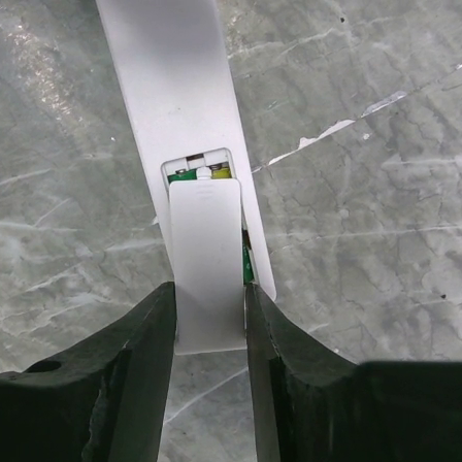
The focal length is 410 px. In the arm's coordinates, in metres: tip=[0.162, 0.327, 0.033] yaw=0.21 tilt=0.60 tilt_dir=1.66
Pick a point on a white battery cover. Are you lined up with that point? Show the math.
White battery cover: pixel (206, 256)
Spot straight below the gripper: (209, 293)
Offset right in the picture ≈ -0.001 m
Offset up in the picture ≈ 0.016 m
Picture right, in the arm's axes = (cos(yaw), sin(yaw)) = (cos(0.21), sin(0.21)) = (0.978, 0.208)
Picture up, in the arm's axes = (-sin(yaw), cos(yaw)) = (-0.208, 0.978)
Move = offset right · picture right + offset up · picture up = -0.001 · (0.978, 0.208) + 0.016 · (-0.208, 0.978) = (-0.004, 0.015) m
New position = tip + move = (0.162, 0.327) + (-0.004, 0.015) = (0.158, 0.342) m
Length of the move = √((-0.004)² + 0.015²) = 0.016 m
Lined up (within 0.02 m)? 0.016 < 0.02, so yes
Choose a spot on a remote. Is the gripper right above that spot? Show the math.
Remote: pixel (165, 80)
Spot straight below the gripper: (209, 293)
Offset right in the picture ≈ -0.013 m
Offset up in the picture ≈ 0.072 m
Picture right, in the arm's axes = (cos(yaw), sin(yaw)) = (cos(0.21), sin(0.21)) = (0.978, 0.208)
Picture up, in the arm's axes = (-sin(yaw), cos(yaw)) = (-0.208, 0.978)
Move = offset right · picture right + offset up · picture up = -0.013 · (0.978, 0.208) + 0.072 · (-0.208, 0.978) = (-0.028, 0.068) m
New position = tip + move = (0.162, 0.327) + (-0.028, 0.068) = (0.134, 0.395) m
Length of the move = √((-0.028)² + 0.068²) = 0.074 m
Lined up (within 0.02 m)? 0.074 ≥ 0.02, so no
